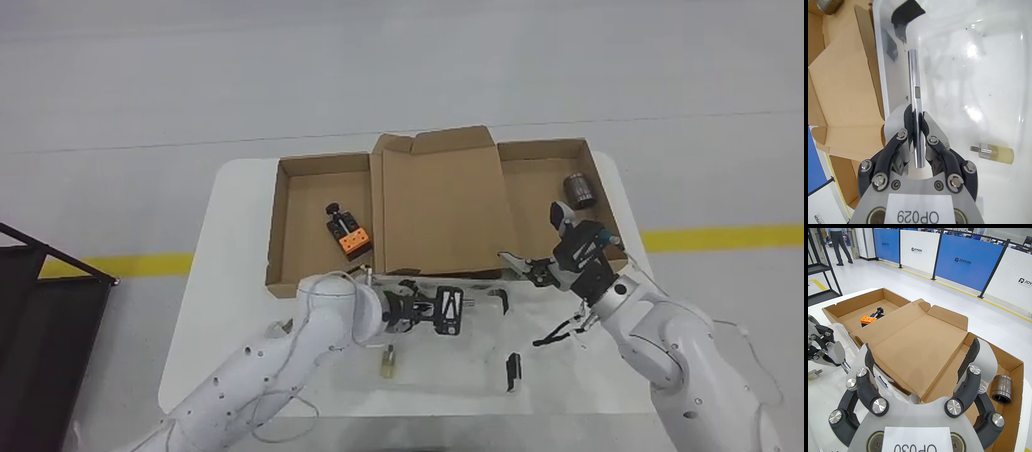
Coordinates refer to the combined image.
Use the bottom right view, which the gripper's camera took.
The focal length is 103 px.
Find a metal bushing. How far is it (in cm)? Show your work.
Location: (1002, 389)
Edge pixels: (1000, 403), (1003, 374)
Apparent size = √((1003 - 1000)² + (403 - 374)²) = 29 px
True size ≈ 8.4 cm
Depth = focal length × true size / apparent size = 103 × 8.4 / 29 = 29.8 cm
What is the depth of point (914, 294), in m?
2.175
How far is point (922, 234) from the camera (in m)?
2.398
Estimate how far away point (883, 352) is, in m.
0.316
